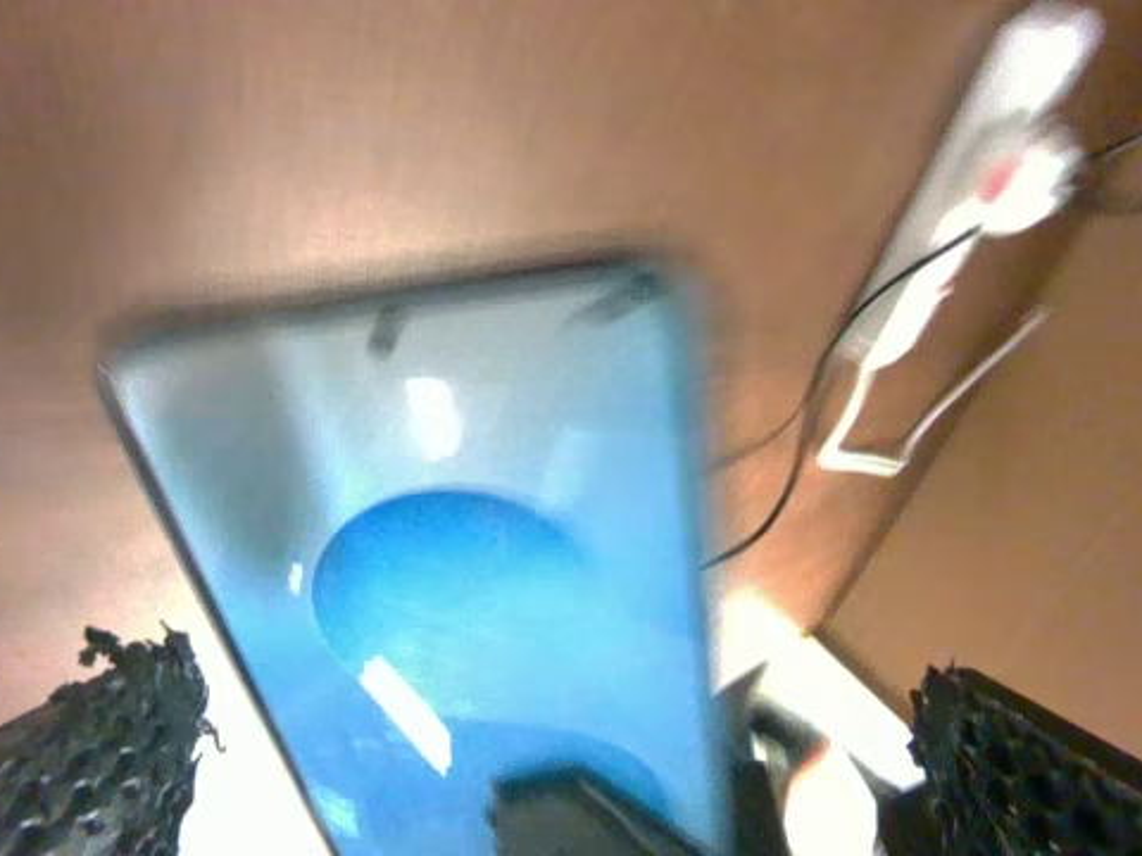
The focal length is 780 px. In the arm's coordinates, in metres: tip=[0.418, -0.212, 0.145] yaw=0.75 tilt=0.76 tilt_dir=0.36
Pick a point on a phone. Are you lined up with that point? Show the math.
Phone: pixel (512, 574)
Where the gripper would land if it went straight down: (478, 607)
Offset right in the image ~ 0.005 m
Offset up in the image ~ 0.005 m
Image right, in the arm's axes = (cos(yaw), sin(yaw)) = (cos(0.75), sin(0.75)) = (0.732, 0.682)
Image up, in the arm's axes = (-sin(yaw), cos(yaw)) = (-0.682, 0.732)
Move = offset right * image right + offset up * image up = 0.005 * (0.732, 0.682) + 0.005 * (-0.682, 0.732) = (0.000, 0.007) m
Target = tip + move = (0.418, -0.212) + (0.000, 0.007) = (0.418, -0.205) m
Length of the move = sqrt(0.000**2 + 0.007**2) = 0.007 m
Lined up (within 0.02 m)? 0.007 < 0.02, so yes
